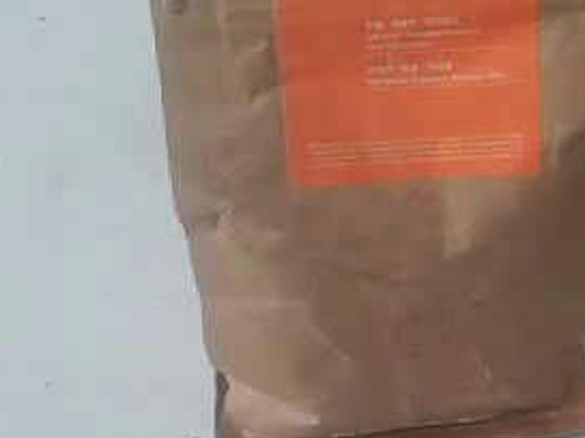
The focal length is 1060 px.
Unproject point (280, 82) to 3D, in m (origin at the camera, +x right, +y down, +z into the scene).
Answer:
(-0.003, -0.034, 0.269)

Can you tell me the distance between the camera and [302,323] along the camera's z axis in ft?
0.947

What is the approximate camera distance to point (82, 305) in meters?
0.394

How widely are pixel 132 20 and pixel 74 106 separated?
0.090 metres

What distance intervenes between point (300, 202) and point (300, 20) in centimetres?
4.6

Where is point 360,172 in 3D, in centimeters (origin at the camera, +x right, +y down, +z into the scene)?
(1.8, -1.2, 27.4)

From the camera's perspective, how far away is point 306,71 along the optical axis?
269 millimetres

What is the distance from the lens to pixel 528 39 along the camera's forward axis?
26.8 centimetres

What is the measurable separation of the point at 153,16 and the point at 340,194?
0.064m

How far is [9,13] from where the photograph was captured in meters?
0.594

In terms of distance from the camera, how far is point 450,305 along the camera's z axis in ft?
0.953

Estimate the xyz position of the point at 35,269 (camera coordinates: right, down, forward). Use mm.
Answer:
(-96, 19, 414)

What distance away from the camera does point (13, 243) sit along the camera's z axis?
16.87 inches

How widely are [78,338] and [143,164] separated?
11.0 cm

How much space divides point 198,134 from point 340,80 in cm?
3.8

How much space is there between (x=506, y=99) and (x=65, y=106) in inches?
11.44

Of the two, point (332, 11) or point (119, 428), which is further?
point (119, 428)

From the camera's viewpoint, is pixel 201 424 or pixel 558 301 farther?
pixel 201 424

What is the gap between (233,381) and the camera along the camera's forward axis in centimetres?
31.2

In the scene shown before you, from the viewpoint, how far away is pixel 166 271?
407 mm
